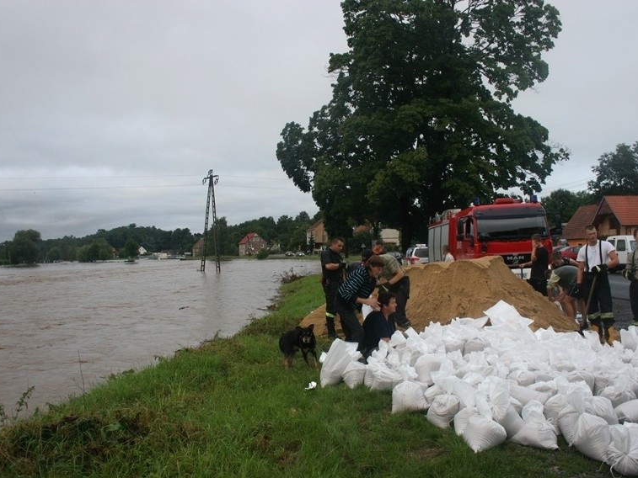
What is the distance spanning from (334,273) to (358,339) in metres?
1.63

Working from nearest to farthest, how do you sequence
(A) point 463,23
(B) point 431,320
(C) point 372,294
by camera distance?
(C) point 372,294 → (B) point 431,320 → (A) point 463,23

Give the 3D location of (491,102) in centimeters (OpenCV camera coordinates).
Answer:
(716, -568, 2470)

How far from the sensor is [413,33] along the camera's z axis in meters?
25.4

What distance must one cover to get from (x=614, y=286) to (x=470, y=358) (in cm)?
1624

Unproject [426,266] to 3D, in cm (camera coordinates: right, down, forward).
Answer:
(210, 53, 1161)

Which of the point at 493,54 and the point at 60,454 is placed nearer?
the point at 60,454

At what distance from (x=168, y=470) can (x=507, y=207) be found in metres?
13.0

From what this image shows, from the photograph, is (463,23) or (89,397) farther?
(463,23)

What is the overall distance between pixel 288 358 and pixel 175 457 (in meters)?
3.42

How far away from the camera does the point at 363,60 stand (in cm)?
2578

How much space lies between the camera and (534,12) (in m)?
25.8

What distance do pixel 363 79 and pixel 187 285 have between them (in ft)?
48.6

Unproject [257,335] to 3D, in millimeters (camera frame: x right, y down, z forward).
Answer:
(-1121, 1760, 10870)

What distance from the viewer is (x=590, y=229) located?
28.6 feet

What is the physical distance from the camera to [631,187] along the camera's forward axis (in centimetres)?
6399

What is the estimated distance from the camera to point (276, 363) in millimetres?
7868

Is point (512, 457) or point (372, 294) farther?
point (372, 294)

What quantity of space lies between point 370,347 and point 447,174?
64.8 feet

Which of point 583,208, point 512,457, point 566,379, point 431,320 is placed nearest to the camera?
point 512,457

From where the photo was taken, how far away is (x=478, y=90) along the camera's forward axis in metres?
26.3

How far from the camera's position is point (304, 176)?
116ft

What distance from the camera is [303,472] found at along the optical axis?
3971mm
